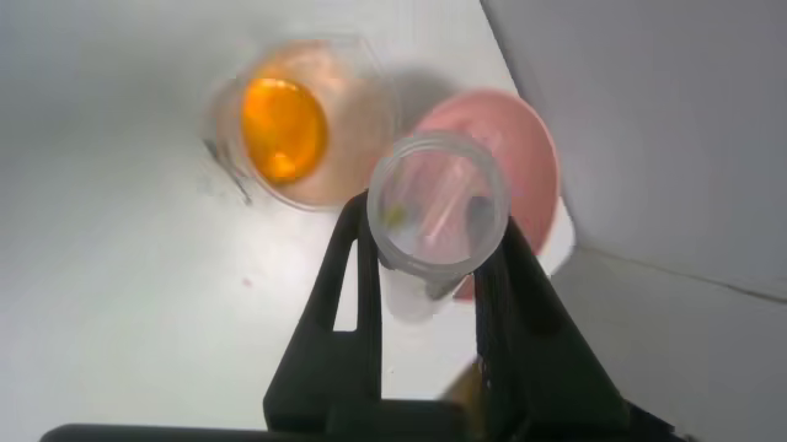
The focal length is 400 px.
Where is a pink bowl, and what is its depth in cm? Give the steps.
Position in the image: (490, 116)
Endpoints: (452, 97), (556, 204)
Apparent size = sqrt((556 - 452)^2 + (204 - 97)^2) = 149 px
True size: about 11.4 cm
Distance from the camera = focal length * true size / apparent size = 400 * 11.4 / 149 = 30.6 cm
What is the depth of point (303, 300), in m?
0.307
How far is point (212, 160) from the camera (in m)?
0.258
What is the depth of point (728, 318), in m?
0.371
